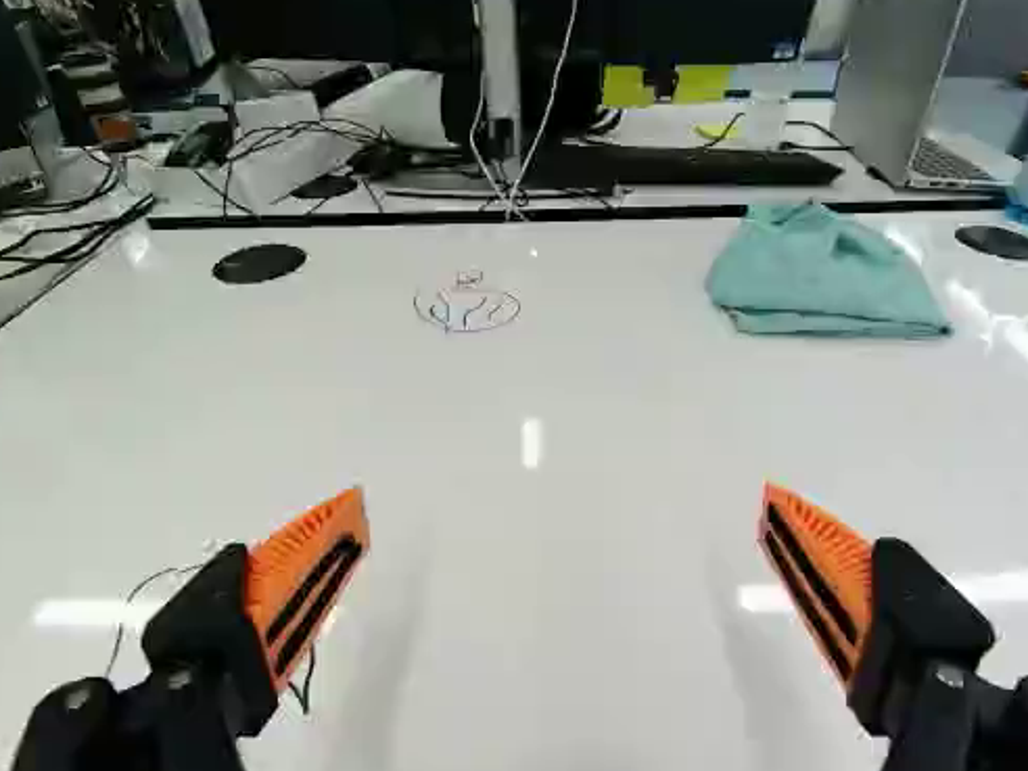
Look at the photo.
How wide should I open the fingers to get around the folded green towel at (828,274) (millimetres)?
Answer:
195
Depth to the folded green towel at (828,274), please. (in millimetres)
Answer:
441
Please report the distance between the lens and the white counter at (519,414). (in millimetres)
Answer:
337
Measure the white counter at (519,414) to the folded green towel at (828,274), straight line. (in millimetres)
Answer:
310
